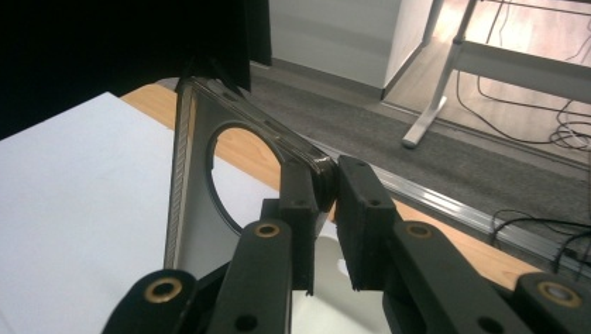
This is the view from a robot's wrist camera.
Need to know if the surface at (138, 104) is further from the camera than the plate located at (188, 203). Yep.
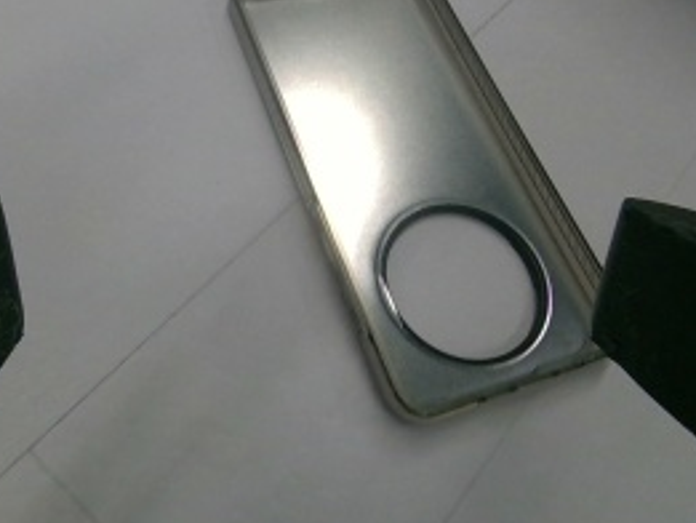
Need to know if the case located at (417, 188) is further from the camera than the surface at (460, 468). Yep.
